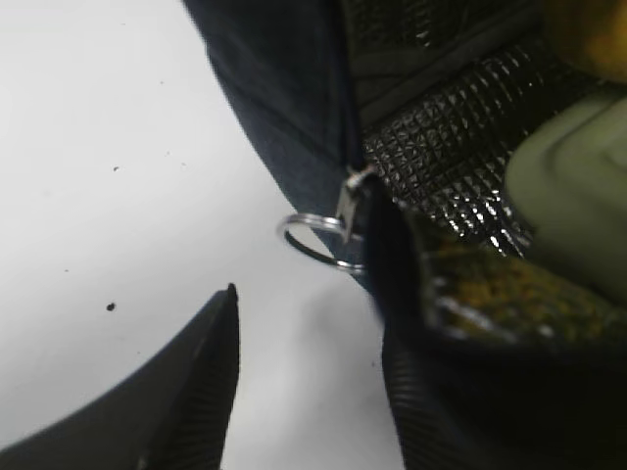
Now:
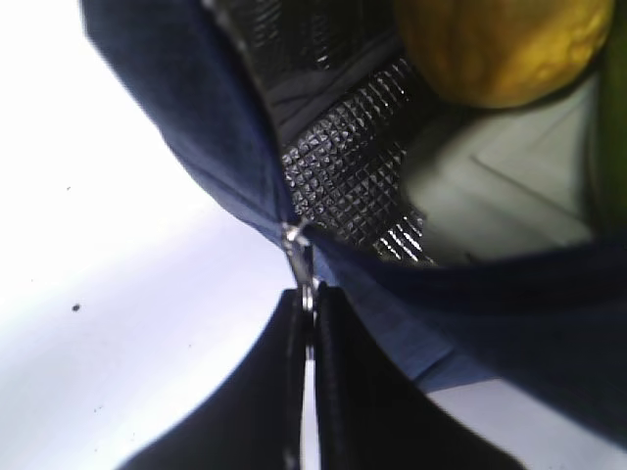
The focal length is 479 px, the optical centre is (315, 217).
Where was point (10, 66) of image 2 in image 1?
[69, 27]
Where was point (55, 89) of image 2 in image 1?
[114, 55]
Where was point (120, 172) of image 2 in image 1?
[176, 152]
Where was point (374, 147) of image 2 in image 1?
[474, 144]
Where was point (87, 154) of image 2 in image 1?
[142, 129]
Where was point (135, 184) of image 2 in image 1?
[191, 167]
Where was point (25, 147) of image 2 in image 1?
[78, 117]
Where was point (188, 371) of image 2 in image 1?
hidden
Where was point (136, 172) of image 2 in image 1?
[193, 154]
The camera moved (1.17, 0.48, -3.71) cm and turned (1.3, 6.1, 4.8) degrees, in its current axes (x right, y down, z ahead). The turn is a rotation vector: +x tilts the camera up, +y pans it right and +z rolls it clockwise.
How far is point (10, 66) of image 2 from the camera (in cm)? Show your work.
In image 1: (69, 27)
Lens distortion: small
Without the rotation = (69, 27) rotated by (-1.3, -6.1, -4.8) degrees = (-13, 52)
Shift in x = -13 - 10 = -23 px
Pixels from centre = -13 - 315 = -328 px
Depth = (focal length · move right - pixels from centre · move ahead) / shift = (479 · 1.17 - (-328) · (-3.71)) / (-23) = (560.43 - 1216.88) / (-23) = -656.45 / (-23) = 28.5 cm
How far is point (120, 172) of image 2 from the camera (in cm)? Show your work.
In image 1: (176, 152)
Lens distortion: small
Without the rotation = (176, 152) rotated by (-1.3, -6.1, -4.8) degrees = (114, 175)
Shift in x = 114 - 120 = -6 px, too small to triangulate
Estimated depth ≈ 25.4 cm
